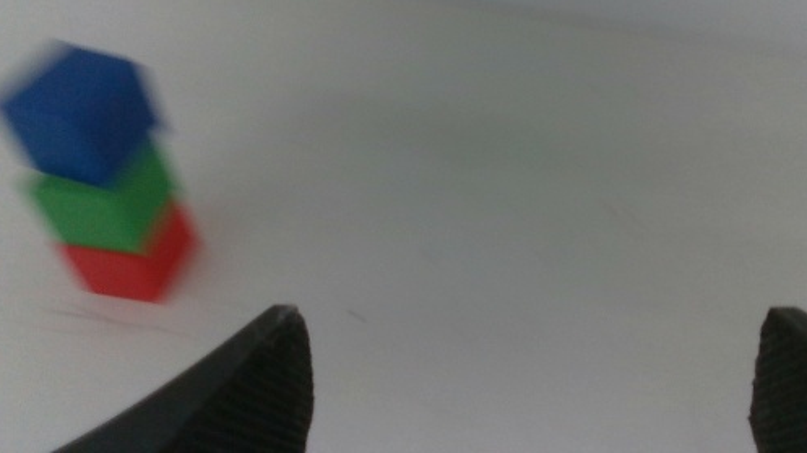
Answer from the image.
Query: The green cube at (98, 216) sideways from the fingers: how far (metres)? Answer in JSON. Count right as positive.
Result: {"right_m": -0.218}
Query: How far must the end effector move forward until its tips are level with the blue cube at (77, 111) (metres)? Answer in JSON.
Result: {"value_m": 0.233}
Query: Which way should I jog the tool to line it up with the blue cube at (77, 111), left or right? Answer in JSON.
Result: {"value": "left"}
